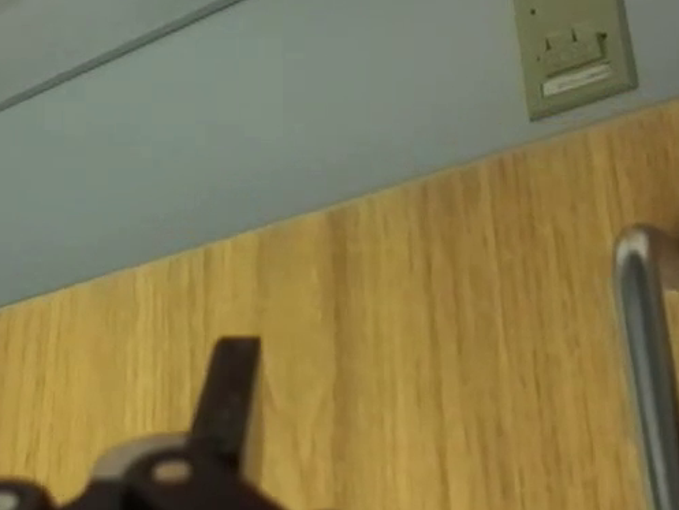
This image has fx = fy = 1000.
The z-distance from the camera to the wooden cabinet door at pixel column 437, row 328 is 22.2 cm.
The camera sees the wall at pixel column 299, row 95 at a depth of 76.9 cm.
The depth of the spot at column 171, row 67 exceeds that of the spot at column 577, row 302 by 65.3 cm.
